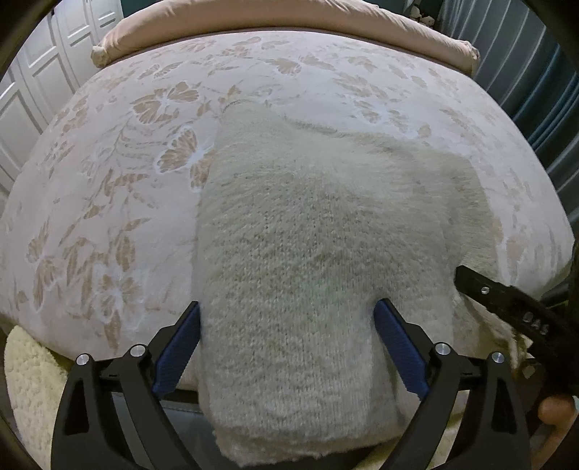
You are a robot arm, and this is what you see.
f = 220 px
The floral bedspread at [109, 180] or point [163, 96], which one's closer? The floral bedspread at [109, 180] is nearer.
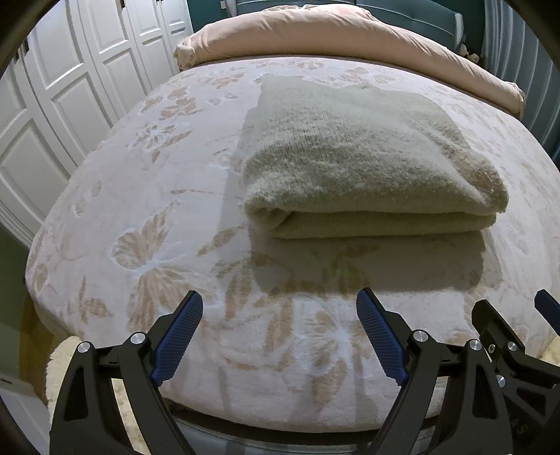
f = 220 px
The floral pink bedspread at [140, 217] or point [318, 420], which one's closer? Point [318, 420] is nearer.
